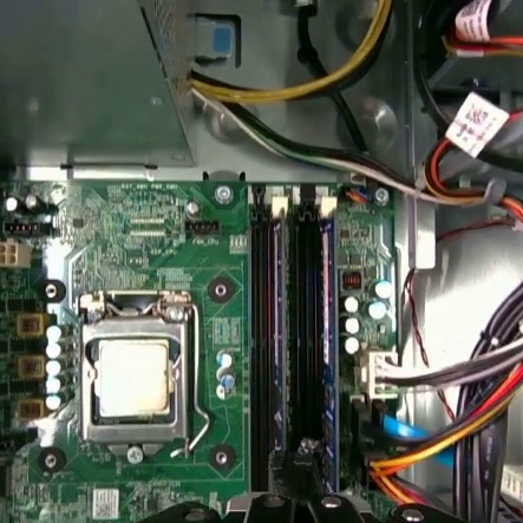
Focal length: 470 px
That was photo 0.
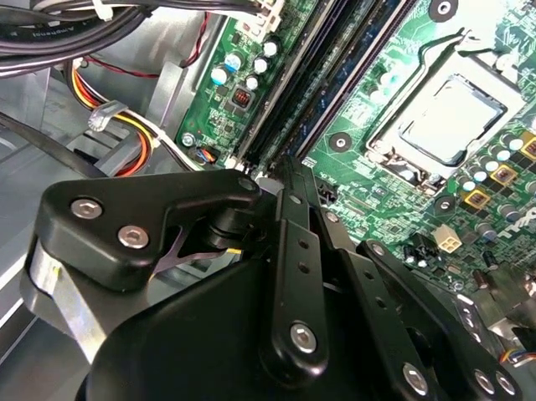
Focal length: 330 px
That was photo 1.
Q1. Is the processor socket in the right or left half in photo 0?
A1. left

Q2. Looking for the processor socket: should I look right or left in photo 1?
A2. right

